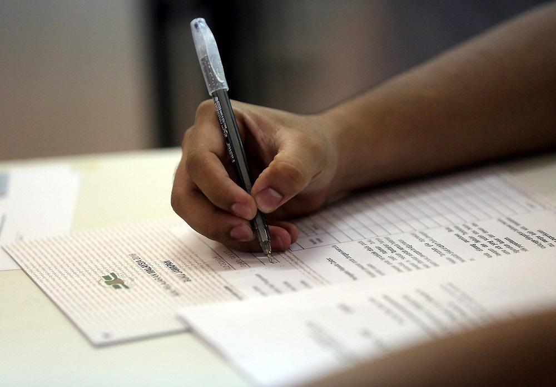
How much is the width of the pen barrel in m?
0.009 m
The pen at (227,119) or the pen barrel bigger?
the pen
Kindly provide the distance between the pen barrel at (239,160) and the pen cap at (208,55). Use m.
0.065 m
Looking at the picture, what's the actual width of the pen cap in m?
0.012 m
